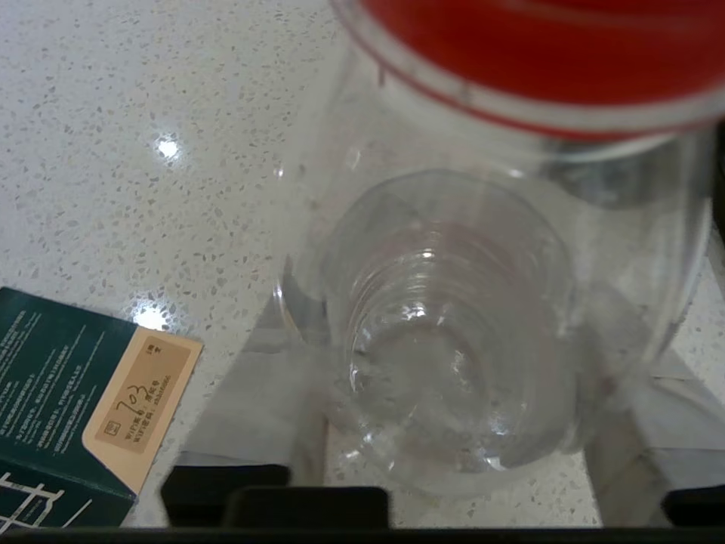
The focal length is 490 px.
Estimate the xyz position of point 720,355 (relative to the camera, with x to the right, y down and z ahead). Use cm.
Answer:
(16.0, 3.7, 20.8)

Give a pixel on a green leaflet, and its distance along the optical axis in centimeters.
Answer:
(38, 407), 21.3 centimeters

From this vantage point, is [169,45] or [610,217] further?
[169,45]

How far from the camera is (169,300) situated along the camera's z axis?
23.3 cm

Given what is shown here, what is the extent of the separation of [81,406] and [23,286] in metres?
0.07

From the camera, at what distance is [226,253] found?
24.3 centimetres

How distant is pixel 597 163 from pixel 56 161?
286mm

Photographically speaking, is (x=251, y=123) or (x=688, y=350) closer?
(x=688, y=350)

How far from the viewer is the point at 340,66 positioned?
294 millimetres

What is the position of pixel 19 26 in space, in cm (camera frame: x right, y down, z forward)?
(-20.8, -14.9, 31.6)

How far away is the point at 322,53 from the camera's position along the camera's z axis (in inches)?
11.73

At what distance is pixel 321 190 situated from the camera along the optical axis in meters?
0.26

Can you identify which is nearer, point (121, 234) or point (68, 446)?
point (68, 446)

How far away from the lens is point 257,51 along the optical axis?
0.984 ft

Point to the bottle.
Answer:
[455,339]

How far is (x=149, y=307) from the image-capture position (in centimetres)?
23.2

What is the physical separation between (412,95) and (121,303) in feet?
0.61

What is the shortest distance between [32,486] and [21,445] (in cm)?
1.9

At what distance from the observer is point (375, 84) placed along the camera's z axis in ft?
0.95
